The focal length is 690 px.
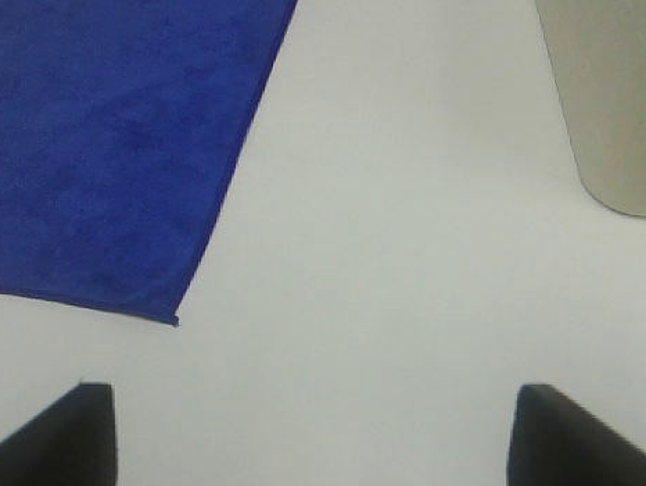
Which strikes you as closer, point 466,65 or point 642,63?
point 642,63

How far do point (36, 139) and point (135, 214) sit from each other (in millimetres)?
87

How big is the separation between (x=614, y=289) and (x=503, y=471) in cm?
12.8

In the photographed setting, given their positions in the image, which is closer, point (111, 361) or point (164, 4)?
point (111, 361)

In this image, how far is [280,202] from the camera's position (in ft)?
1.369

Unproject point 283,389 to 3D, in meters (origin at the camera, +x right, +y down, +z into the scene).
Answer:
(-0.020, 0.073, 0.344)

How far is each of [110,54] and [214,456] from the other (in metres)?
0.290

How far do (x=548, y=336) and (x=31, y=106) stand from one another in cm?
34.3

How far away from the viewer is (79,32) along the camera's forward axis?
488 mm

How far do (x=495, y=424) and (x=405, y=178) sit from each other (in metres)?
0.163

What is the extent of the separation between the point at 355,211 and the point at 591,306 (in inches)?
5.55

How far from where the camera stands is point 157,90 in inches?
18.06

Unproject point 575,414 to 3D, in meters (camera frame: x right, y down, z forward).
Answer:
(0.037, 0.025, 0.103)

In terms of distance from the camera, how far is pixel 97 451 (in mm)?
107

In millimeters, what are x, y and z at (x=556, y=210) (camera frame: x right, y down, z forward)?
(140, -19, 420)

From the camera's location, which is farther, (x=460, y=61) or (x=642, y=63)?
(x=460, y=61)

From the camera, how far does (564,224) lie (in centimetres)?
41.4

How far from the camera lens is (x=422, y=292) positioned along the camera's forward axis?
0.382 m

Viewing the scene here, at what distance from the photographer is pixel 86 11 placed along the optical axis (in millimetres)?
501

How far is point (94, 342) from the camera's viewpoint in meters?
0.356

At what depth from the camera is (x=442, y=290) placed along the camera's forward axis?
1.255ft
